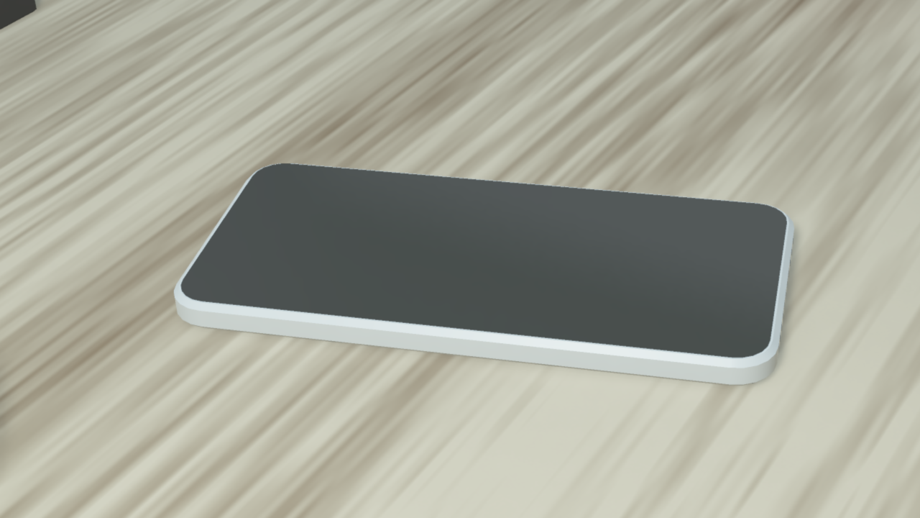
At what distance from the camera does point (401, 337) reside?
0.411 m

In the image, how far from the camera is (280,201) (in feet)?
1.518

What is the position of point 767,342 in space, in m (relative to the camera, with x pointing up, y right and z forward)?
(-0.020, 0.074, 0.397)

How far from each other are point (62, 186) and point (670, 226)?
183mm

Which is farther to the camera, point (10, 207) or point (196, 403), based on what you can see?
point (10, 207)

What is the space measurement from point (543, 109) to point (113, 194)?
136mm

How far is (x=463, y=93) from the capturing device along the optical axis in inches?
20.89

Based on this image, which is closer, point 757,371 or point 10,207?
point 757,371

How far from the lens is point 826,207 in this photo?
18.23 inches

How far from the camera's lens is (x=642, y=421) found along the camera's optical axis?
1.271ft

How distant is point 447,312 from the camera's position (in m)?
0.414

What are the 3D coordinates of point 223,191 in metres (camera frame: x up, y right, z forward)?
(0.020, -0.070, 0.485)

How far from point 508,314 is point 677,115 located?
0.129m

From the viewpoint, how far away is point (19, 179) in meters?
0.496

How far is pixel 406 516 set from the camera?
363 millimetres

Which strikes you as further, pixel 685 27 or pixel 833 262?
pixel 685 27

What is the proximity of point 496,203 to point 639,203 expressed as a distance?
0.040m
